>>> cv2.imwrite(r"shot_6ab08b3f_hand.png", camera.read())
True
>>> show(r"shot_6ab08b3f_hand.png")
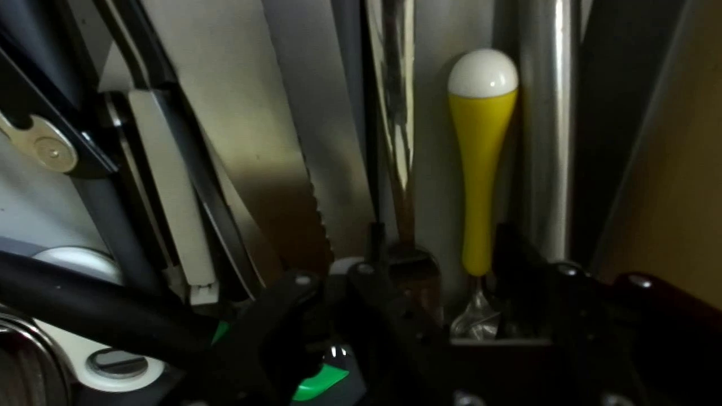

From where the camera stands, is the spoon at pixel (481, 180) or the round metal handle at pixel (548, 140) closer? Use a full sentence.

Between the round metal handle at pixel (548, 140) and the spoon at pixel (481, 180), the nearer to the camera turns out to be the round metal handle.

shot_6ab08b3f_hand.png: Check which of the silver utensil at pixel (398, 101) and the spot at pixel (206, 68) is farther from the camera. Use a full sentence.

Of the two, the silver utensil at pixel (398, 101) and the spot at pixel (206, 68), the farther is the silver utensil at pixel (398, 101).

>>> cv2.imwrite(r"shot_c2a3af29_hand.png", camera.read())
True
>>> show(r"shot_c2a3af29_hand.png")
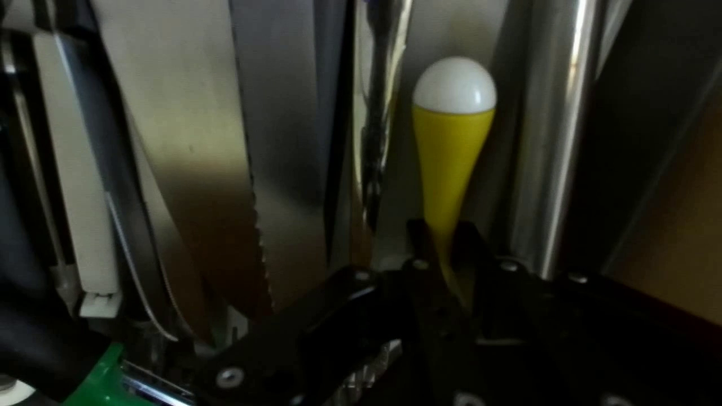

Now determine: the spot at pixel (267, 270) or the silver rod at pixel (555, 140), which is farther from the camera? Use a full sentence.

Between the spot at pixel (267, 270) and the silver rod at pixel (555, 140), the one lying at greater depth is the spot at pixel (267, 270).

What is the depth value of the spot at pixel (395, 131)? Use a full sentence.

The spot at pixel (395, 131) lies at roughly 0.154 metres from the camera.

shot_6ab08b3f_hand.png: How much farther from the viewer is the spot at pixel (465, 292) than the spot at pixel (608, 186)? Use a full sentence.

Measured from the camera, the spot at pixel (465, 292) sits behind the spot at pixel (608, 186) by 0.064 metres.

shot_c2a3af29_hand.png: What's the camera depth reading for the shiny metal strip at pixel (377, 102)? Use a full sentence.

The camera is separated from the shiny metal strip at pixel (377, 102) by 0.143 metres.

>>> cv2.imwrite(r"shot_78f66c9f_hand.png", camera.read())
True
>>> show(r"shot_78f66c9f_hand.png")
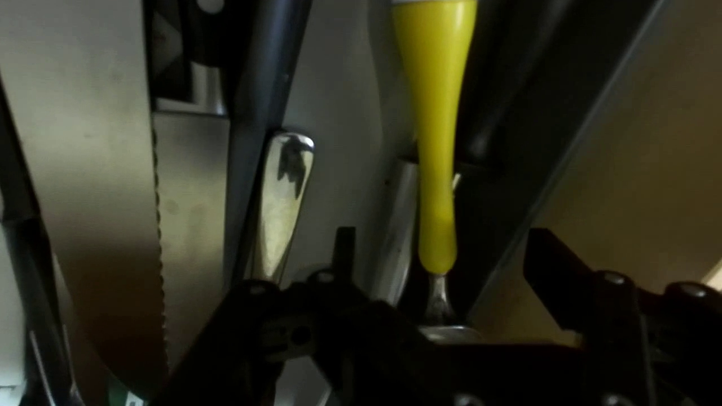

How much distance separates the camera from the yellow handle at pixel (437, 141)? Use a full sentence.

The yellow handle at pixel (437, 141) is at a depth of 0.149 metres.

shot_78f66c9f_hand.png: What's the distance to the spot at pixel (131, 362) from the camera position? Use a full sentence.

Relative to the camera, the spot at pixel (131, 362) sits at a depth of 0.190 metres.

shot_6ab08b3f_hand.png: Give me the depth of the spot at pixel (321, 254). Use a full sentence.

The camera is separated from the spot at pixel (321, 254) by 0.202 metres.

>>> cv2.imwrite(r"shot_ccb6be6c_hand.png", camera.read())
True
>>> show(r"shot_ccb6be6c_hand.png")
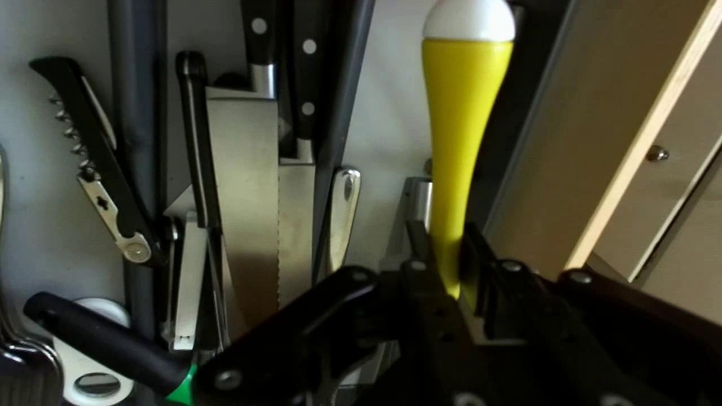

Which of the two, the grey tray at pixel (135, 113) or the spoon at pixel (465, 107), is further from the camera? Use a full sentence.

Between the grey tray at pixel (135, 113) and the spoon at pixel (465, 107), the greater distance from the camera belongs to the grey tray.

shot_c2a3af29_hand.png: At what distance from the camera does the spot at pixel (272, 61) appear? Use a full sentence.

The spot at pixel (272, 61) is at a depth of 0.125 metres.

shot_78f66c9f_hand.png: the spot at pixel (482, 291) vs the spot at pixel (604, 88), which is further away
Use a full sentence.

Ranking the spot at pixel (482, 291) and the spot at pixel (604, 88) by depth, the farther comes out as the spot at pixel (482, 291).

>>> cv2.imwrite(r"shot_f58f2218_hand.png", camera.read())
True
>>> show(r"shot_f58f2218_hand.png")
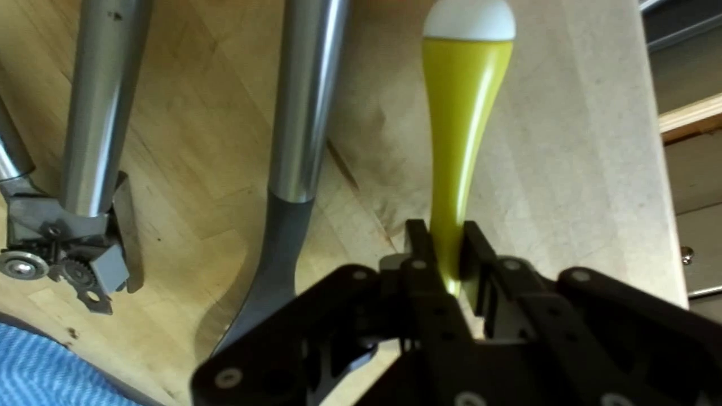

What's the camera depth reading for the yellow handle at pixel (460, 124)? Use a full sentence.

From the lens, the yellow handle at pixel (460, 124) is about 0.130 metres away.

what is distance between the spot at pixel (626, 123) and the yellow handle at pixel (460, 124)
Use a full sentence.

A straight line from the spot at pixel (626, 123) to the yellow handle at pixel (460, 124) would be 0.070 metres long.

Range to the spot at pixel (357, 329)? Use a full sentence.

The depth at the spot at pixel (357, 329) is 0.121 metres.

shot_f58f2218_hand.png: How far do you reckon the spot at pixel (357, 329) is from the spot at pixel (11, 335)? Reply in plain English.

Straight-line distance, the spot at pixel (357, 329) to the spot at pixel (11, 335): 0.267 metres.

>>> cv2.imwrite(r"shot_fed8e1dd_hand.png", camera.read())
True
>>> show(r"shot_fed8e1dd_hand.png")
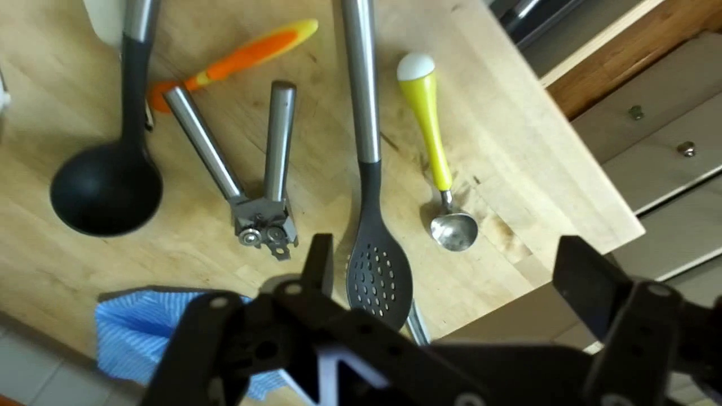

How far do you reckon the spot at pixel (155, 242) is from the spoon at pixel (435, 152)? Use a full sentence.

The spot at pixel (155, 242) and the spoon at pixel (435, 152) sit about 0.301 metres from each other.

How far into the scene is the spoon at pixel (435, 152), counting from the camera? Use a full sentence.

From the viewpoint of this photo, the spoon at pixel (435, 152) is 0.334 metres away.

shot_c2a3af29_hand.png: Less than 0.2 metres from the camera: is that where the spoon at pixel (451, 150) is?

yep

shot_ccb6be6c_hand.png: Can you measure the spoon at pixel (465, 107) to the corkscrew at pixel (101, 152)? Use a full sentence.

The distance of the spoon at pixel (465, 107) from the corkscrew at pixel (101, 152) is about 0.198 metres.

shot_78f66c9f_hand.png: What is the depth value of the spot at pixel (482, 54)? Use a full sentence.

The range from the camera to the spot at pixel (482, 54) is 0.159 metres.

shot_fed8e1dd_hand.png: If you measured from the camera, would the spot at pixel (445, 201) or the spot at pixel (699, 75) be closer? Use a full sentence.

Of the spot at pixel (445, 201) and the spot at pixel (699, 75), nearest the camera position is the spot at pixel (445, 201).

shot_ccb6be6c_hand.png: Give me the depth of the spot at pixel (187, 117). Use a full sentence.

The estimated depth of the spot at pixel (187, 117) from the camera is 0.227 metres.

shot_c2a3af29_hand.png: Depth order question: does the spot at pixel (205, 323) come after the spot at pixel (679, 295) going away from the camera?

yep

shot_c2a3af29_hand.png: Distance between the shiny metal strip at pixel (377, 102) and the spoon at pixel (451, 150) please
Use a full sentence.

The spoon at pixel (451, 150) lies at a distance from the shiny metal strip at pixel (377, 102) of about 0.031 metres.

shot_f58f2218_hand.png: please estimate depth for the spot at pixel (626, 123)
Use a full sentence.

Along the camera's viewing axis, the spot at pixel (626, 123) is 0.152 metres out.

